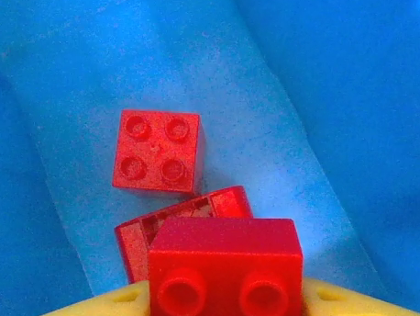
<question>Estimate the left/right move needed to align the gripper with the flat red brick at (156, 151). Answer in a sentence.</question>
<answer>The side-to-side move that centers the gripper on the flat red brick at (156, 151) is 2.7 centimeters to the left.</answer>
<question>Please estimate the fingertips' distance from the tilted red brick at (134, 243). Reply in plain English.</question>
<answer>Straight-line range from the fingertips to the tilted red brick at (134, 243): 6.6 centimeters.</answer>
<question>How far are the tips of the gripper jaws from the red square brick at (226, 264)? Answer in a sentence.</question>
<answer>The straight-line distance between the gripper tips and the red square brick at (226, 264) is 2.6 centimeters.</answer>
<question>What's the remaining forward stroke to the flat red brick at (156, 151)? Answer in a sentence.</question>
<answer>Along the tool axis, the flat red brick at (156, 151) sits beyond the tool tip by 6.1 centimeters.</answer>
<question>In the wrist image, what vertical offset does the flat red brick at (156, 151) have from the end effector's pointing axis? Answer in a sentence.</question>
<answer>Seen from the wrist camera, the flat red brick at (156, 151) sits off the gripper axis vertically, at 1.5 centimeters up.</answer>
